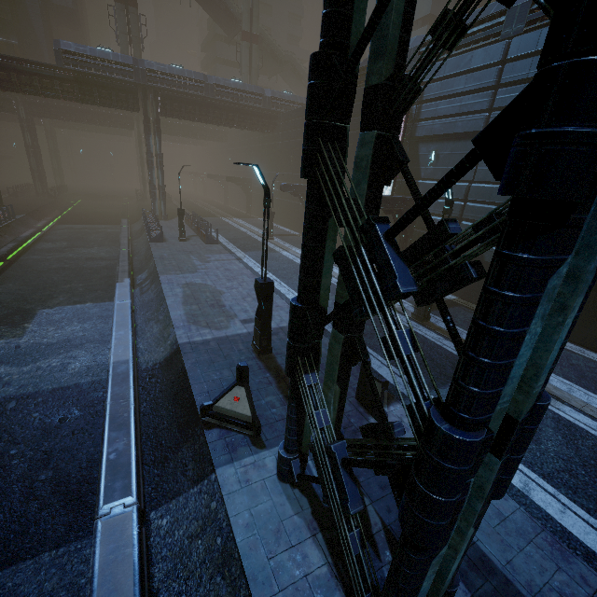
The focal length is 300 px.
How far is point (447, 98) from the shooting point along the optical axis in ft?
53.1

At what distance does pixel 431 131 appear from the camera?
17.0 metres

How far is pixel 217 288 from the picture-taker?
586 inches

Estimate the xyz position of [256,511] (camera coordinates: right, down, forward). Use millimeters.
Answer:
(-720, 3696, 5176)

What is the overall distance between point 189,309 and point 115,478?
7.30 m

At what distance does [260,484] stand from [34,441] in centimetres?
600

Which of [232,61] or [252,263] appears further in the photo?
[232,61]

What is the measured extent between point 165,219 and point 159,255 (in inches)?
580

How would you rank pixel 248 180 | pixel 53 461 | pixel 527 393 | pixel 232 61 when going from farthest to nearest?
pixel 232 61 > pixel 248 180 > pixel 53 461 > pixel 527 393

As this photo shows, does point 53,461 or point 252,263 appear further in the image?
point 252,263

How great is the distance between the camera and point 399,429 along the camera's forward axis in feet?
14.7

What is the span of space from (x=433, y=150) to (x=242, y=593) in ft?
65.5

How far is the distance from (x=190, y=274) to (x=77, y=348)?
6.68m

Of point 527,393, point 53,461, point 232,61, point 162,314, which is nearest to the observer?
point 527,393

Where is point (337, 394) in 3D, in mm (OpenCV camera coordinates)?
(705, 1740, 5434)

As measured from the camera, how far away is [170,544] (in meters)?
5.42

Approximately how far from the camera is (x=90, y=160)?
237 feet

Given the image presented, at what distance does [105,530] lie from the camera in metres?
5.04

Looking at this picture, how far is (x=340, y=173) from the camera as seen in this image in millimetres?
3406

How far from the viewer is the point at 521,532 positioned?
523 cm

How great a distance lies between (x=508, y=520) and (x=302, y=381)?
4.71 m

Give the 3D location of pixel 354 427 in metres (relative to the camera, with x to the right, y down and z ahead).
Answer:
(1.35, 3.10, 7.15)

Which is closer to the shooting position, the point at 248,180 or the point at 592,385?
the point at 592,385
